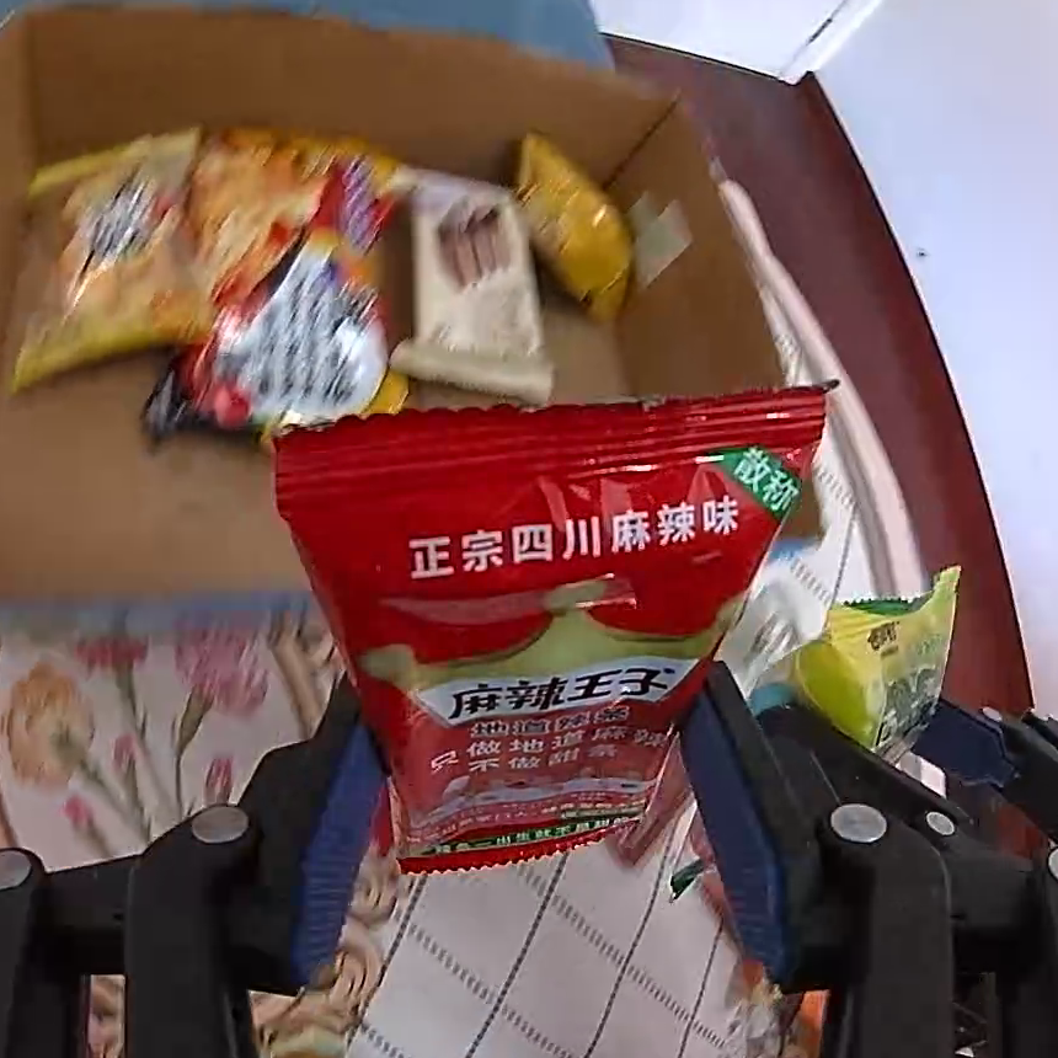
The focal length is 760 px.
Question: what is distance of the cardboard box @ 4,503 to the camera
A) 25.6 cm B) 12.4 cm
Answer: A)

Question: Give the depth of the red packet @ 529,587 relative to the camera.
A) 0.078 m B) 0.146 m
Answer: A)

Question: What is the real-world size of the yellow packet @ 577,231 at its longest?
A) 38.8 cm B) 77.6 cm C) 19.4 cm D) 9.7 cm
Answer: D)

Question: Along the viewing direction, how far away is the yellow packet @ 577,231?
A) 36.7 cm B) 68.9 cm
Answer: A)

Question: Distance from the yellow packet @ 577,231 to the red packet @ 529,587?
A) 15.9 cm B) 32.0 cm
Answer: B)

